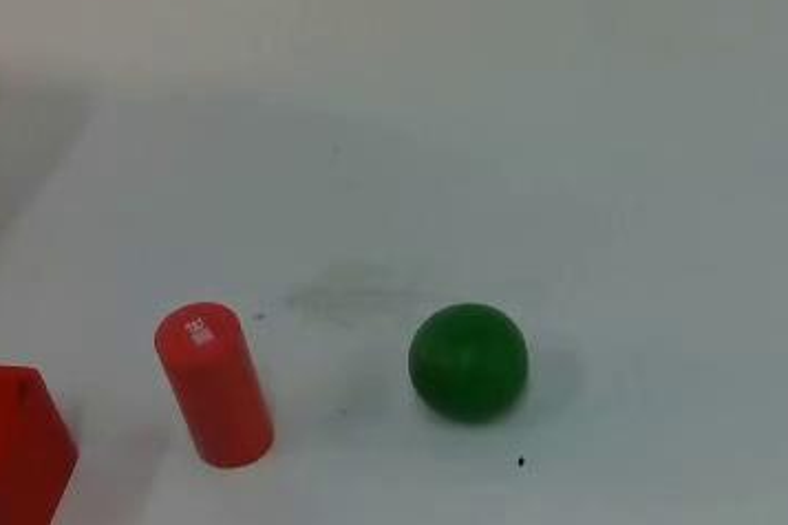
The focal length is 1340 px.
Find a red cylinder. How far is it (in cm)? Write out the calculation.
Location: (201, 343)
Edge pixels: (177, 401), (254, 369)
Size in pixels = √((254 - 177)² + (401 - 369)²) = 83 px
Actual size ≈ 2.8 cm
Depth = focal length × actual size / size in pixels = 1340 × 2.8 / 83 = 45.2 cm
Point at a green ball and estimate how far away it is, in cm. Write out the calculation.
Location: (471, 349)
Edge pixels: (409, 363), (526, 363)
Size in pixels = 526 - 409 = 117 px
Actual size ≈ 4.3 cm
Depth = focal length × actual size / size in pixels = 1340 × 4.3 / 117 = 49.2 cm
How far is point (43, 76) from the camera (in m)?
0.656
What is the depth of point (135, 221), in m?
0.587
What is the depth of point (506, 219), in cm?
58.3
